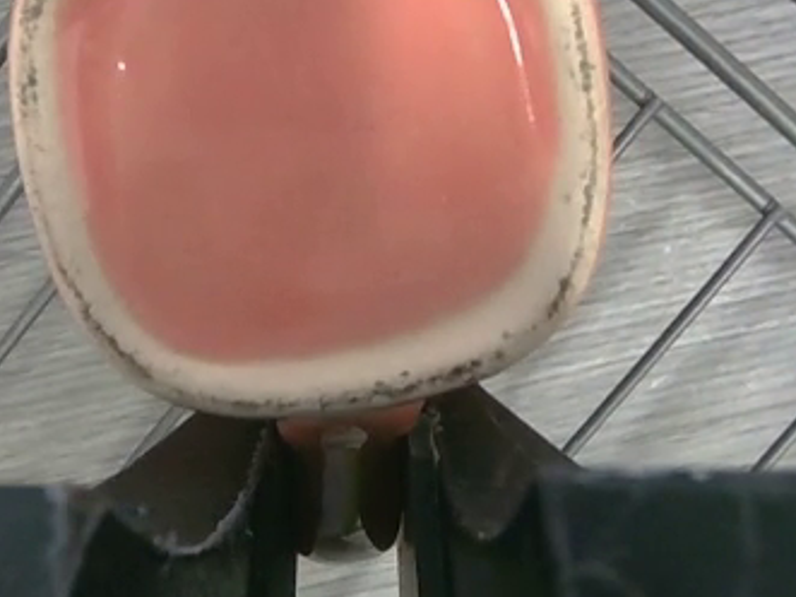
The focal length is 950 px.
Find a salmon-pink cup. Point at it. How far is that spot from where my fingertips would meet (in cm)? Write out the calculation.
Where the fingertips would meet: pixel (356, 335), depth ~ 14.9 cm
Salmon-pink cup: pixel (313, 107), depth ~ 8.4 cm
Ahead = object depth - fingertip depth = 8.4 - 14.9 = -6.5 cm
Right of the fingertips ~ -0.2 cm
Down from the fingertips ~ -2.8 cm
Total distance = sqrt(ahead**2 + right**2 + down**2) = sqrt((-6.5)**2 + (-0.2)**2 + (-2.8)**2) = 7.1 cm
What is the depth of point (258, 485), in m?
0.084
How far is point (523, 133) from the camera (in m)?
0.084
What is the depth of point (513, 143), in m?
0.084
